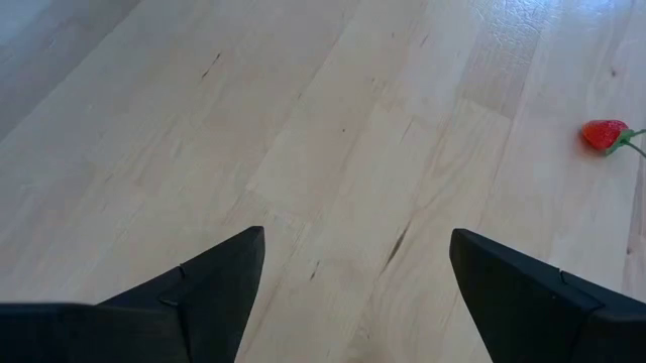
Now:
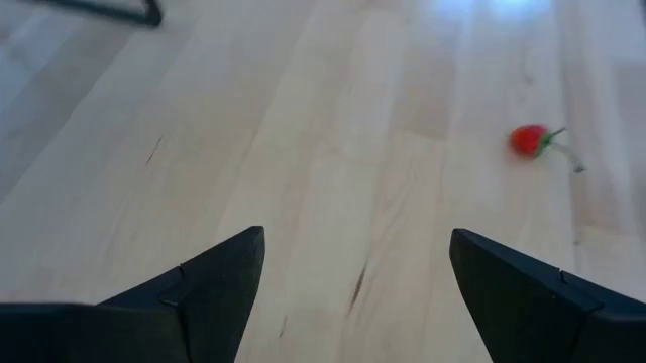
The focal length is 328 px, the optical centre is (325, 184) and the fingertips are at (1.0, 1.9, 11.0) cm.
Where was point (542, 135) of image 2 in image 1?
[622, 134]
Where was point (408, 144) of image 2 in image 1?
[473, 114]
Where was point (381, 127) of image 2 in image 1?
[447, 90]
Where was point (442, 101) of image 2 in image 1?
[517, 77]
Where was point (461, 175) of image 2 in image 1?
[523, 159]
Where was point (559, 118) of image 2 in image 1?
[639, 119]
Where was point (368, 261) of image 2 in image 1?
[410, 225]
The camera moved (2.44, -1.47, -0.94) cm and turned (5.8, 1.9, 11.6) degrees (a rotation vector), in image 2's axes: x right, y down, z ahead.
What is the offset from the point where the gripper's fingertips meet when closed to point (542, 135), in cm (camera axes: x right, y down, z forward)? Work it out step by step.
Same point in image 1: (622, 134)
Lens distortion: small
With the camera's turn undone = (622, 134) rotated by (-5.8, -1.9, -11.6) degrees = (586, 114)
Parallax in x = 586 − 542 = 44 px
Pixels from centre = 586 − 325 = 261 px
Depth = (focal length × move right − pixels from centre × move ahead) ÷ parallax = (328 × 2.44 − 261 × (-0.94)) ÷ 44 = (800.32 − (-245.34)) ÷ 44 = 1045.66 ÷ 44 = 23.8 cm
Right of the camera ≈ 15.9 cm
Down from the camera ≈ -3.6 cm
From the fingertips = (right, down, depth) − fingertips = (15.9, -3.6, 23.8) − (1.0, 1.9, 11.0) = (14.9, -5.5, 12.8) cm
Is that point where the fingertips would close? no
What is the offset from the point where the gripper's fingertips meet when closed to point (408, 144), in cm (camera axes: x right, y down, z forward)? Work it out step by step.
Same point in image 1: (473, 114)
Lens distortion: small
With the camera's turn undone = (473, 114) rotated by (-5.8, -1.9, -11.6) degrees = (444, 122)
Parallax in x = 444 − 408 = 36 px
Pixels from centre = 444 − 325 = 119 px
Depth = (focal length × move right − pixels from centre × move ahead) ÷ parallax = (328 × 2.44 − 119 × (-0.94)) ÷ 36 = (800.32 − (-111.86)) ÷ 36 = 912.18 ÷ 36 = 25.3 cm
Right of the camera = (x − centre x) × depth ÷ focal length = (408 − 325) × 25.3 ÷ 328 = 6.4 cm
Down from the camera = (y − centre y) × depth ÷ focal length = (144 − 184) × 25.3 ÷ 328 = -3.1 cm
From the fingertips = (right, down, depth) − fingertips = (6.4, -3.1, 25.3) − (1.0, 1.9, 11.0) = (5.4, -5.0, 14.3) cm
Is that point where the fingertips would close? no
